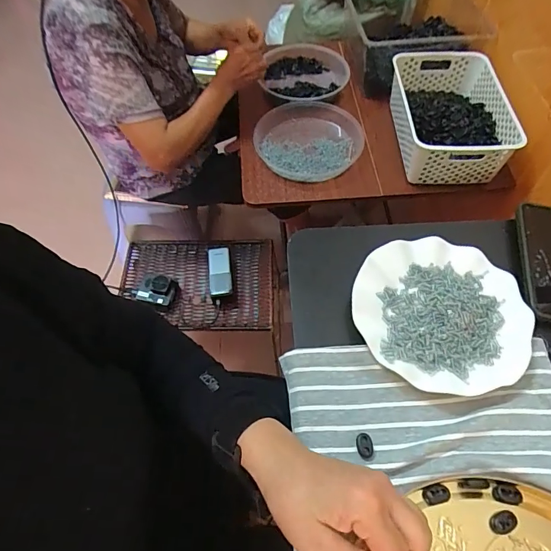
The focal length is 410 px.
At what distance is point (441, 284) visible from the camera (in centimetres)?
46.5

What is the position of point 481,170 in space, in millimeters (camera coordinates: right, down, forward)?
(411, -210, 810)

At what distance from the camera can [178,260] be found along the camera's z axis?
1055 millimetres

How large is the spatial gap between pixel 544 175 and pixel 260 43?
0.653 meters

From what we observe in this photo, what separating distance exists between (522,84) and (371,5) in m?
0.646

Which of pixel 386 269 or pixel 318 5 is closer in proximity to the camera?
pixel 386 269

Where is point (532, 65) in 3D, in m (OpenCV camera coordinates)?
(0.559, -0.456, 0.881)

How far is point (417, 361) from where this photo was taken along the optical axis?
41.0 centimetres

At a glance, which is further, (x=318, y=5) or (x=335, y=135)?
(x=318, y=5)

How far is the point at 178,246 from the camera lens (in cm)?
105.0

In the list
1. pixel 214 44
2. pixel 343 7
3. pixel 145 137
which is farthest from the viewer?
pixel 343 7

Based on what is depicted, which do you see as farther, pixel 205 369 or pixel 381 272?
pixel 381 272

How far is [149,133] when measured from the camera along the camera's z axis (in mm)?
817

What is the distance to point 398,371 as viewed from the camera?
15.96 inches

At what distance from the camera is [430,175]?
2.692ft

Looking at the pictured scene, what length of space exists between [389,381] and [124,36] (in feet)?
2.560

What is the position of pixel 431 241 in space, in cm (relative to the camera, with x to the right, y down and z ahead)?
(18.6, -4.1, 48.5)

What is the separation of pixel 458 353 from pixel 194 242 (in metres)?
0.757

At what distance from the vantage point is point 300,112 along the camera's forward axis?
96.2 cm

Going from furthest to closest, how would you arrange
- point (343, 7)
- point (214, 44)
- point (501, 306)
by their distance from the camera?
point (343, 7) > point (214, 44) > point (501, 306)

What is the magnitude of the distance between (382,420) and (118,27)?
0.820 meters

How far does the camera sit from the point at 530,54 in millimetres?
888

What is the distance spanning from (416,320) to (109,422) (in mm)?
321
